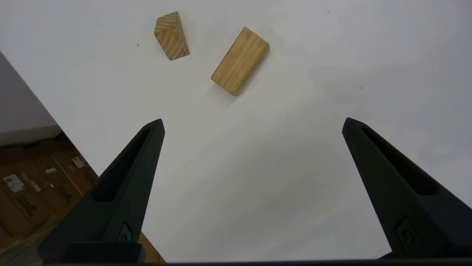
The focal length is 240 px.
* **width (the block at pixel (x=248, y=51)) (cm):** 3.0
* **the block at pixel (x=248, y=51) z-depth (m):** 0.225
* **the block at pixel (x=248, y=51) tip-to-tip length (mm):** 59
